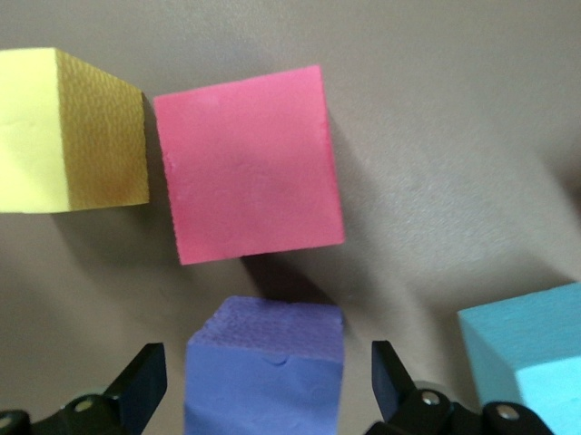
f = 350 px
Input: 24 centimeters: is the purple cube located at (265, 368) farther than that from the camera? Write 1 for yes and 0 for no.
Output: 0
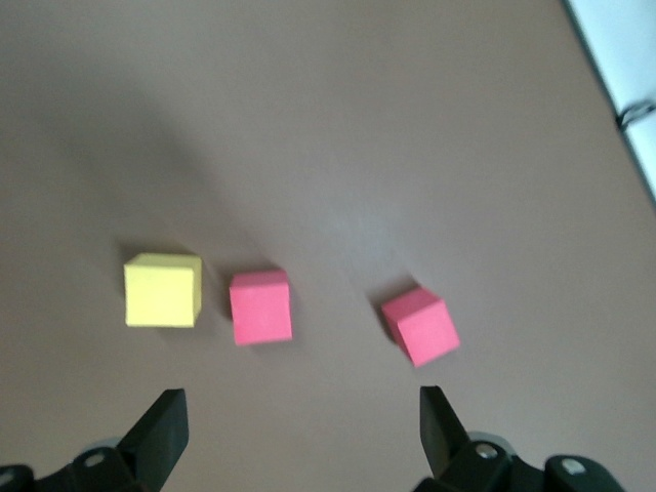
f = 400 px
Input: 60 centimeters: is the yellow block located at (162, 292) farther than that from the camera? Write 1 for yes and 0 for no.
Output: 0
